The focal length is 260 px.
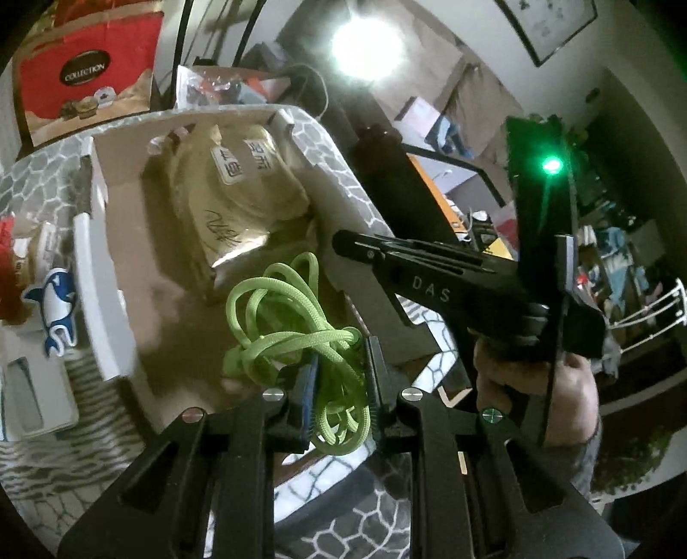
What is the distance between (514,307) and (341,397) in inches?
3.29

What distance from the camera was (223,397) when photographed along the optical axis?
0.153 meters

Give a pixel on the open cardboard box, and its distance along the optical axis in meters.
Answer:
(141, 275), 0.156 meters

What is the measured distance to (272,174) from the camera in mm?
164

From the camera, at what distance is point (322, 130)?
33.8 cm

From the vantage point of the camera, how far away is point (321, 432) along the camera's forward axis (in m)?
0.107

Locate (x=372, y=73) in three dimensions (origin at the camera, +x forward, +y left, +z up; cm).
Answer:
(47.3, -7.4, 46.7)

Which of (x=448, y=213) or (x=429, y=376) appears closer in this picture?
(x=429, y=376)

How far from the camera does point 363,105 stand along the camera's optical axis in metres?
0.508

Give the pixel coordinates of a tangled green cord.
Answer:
[292, 318]

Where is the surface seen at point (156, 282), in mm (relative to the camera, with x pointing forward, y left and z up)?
(160, 135, -4)

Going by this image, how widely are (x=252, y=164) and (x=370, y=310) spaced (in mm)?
136

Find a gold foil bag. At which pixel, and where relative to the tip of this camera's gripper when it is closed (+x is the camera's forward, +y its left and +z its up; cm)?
(232, 189), offset (1.6, 6.6, 8.8)

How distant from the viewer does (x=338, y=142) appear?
53.6 centimetres

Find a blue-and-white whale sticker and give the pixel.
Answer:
(54,306)

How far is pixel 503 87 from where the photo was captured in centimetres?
108.3

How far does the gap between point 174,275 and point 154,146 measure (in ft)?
0.369

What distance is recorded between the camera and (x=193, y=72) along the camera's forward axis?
1.426 feet

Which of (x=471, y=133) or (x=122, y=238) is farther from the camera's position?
(x=471, y=133)

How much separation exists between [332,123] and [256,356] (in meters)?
0.578

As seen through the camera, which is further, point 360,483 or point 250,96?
point 250,96
